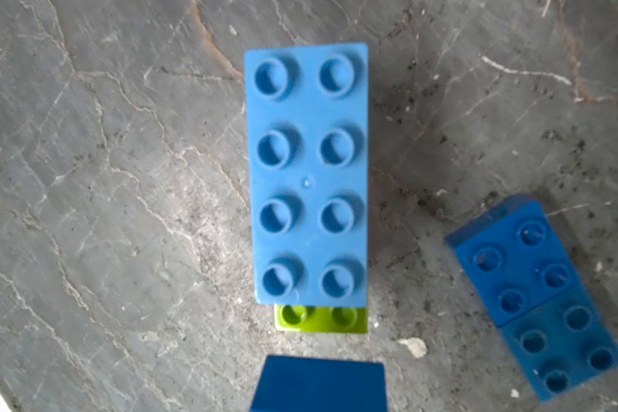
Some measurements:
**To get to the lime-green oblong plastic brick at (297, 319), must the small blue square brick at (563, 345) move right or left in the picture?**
left

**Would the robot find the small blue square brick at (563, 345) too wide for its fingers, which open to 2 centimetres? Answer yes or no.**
yes

